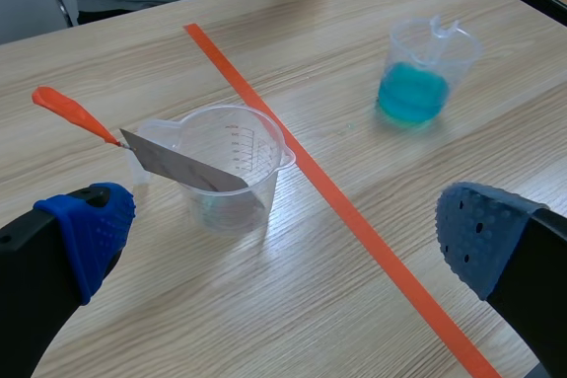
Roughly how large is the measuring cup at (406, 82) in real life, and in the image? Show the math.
Real size ~ 11.6 cm
Edge pixels: (385, 113), (445, 28)
Apparent size = sqrt((445 - 385)**2 + (113 - 28)**2) = 104 px
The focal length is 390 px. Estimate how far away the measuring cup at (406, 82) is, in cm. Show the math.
Depth = focal length * real size / apparent size = 390 * 11.6 / 104 = 43.5 cm
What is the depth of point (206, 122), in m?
0.331
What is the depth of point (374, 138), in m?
0.438
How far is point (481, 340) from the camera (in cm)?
31.6
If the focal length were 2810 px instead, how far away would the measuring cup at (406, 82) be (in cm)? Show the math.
Depth = focal length * real size / apparent size = 2810 * 11.6 / 104 = 313.4 cm
